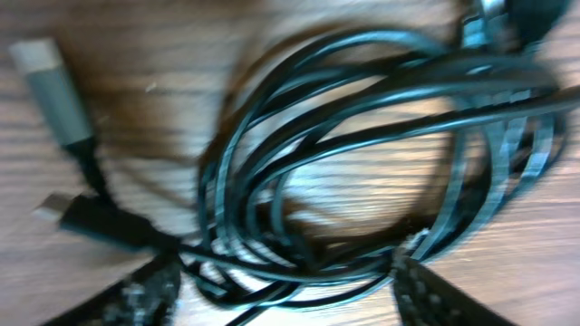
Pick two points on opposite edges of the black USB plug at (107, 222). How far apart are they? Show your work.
Physical size ≈ 1.1 cm
Edge pixels: (102, 240), (113, 207)
Size in the image = √((113 - 102)² + (240 - 207)²) = 35 px
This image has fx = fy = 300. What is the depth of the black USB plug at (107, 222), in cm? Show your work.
Depth = focal length × physical size / size in the image = 300 × 1.1 / 35 = 9.4 cm
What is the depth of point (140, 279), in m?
0.071
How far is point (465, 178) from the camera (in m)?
0.135
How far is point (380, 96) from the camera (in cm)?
8.3
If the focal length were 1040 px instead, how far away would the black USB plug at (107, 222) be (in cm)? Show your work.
Depth = focal length × physical size / size in the image = 1040 × 1.1 / 35 = 32.7 cm
